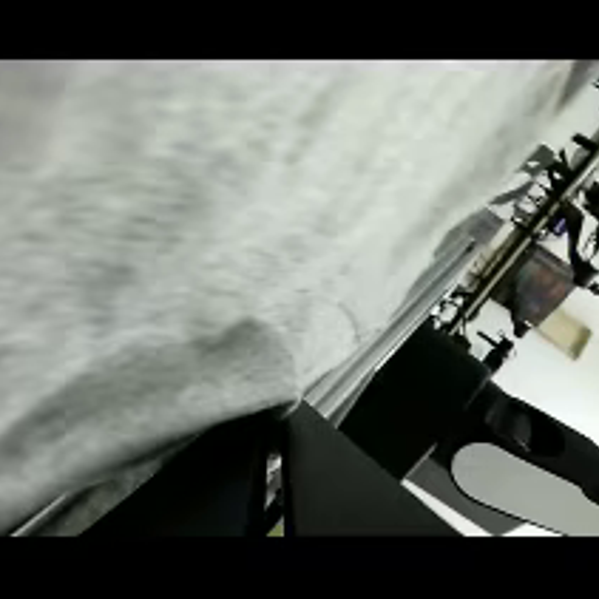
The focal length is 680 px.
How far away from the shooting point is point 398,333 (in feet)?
1.766

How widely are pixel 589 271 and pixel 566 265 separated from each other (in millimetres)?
509

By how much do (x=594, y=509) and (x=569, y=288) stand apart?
239.3cm

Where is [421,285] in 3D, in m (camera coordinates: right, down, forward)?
(0.105, -0.012, 0.590)

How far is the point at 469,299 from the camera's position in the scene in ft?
9.101

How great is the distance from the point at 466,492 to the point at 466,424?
0.057 meters

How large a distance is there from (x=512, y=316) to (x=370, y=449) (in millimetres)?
2622

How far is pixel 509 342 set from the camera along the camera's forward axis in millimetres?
3025

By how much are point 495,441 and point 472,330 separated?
103.01 inches

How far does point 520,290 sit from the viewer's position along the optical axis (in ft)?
9.614

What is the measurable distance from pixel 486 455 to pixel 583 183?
82.73 inches

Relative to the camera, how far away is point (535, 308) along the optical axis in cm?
291.8

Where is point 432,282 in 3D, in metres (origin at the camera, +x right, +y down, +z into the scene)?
(0.117, -0.015, 0.606)

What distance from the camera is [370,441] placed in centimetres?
57.2

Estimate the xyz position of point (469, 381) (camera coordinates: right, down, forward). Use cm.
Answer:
(13.5, 6.5, 54.5)

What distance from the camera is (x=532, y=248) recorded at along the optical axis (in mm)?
2729

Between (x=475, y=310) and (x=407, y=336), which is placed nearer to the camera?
(x=407, y=336)

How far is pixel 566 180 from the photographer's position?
7.829 ft

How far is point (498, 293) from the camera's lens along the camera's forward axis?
3044mm

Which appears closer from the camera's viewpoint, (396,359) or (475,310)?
(396,359)
